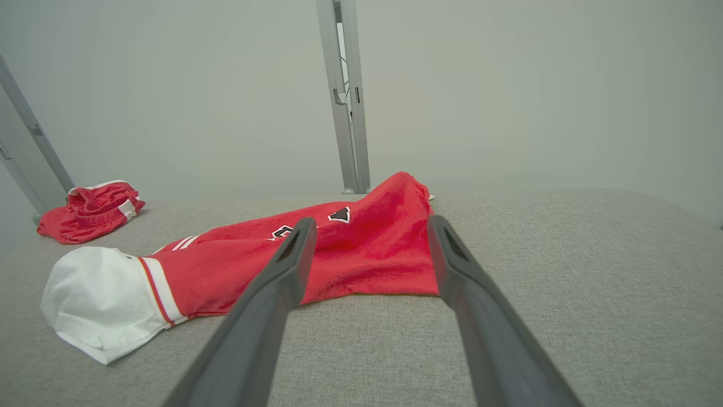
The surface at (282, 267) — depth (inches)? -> 3.3
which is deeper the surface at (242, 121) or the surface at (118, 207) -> surface at (242, 121)
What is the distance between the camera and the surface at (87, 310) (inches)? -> 9.7
